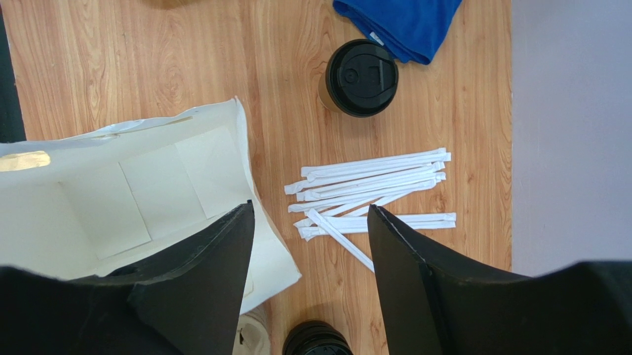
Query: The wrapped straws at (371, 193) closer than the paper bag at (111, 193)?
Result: No
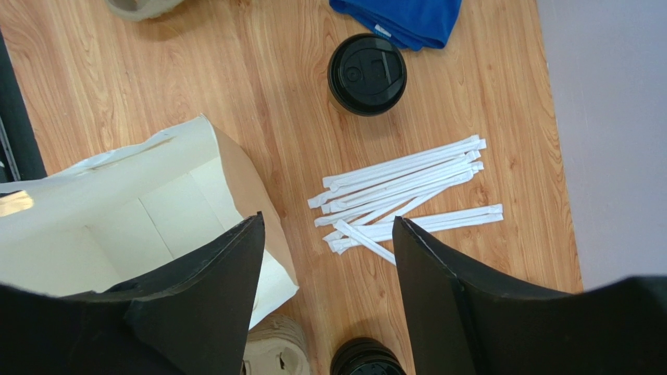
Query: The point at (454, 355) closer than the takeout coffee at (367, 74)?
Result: Yes
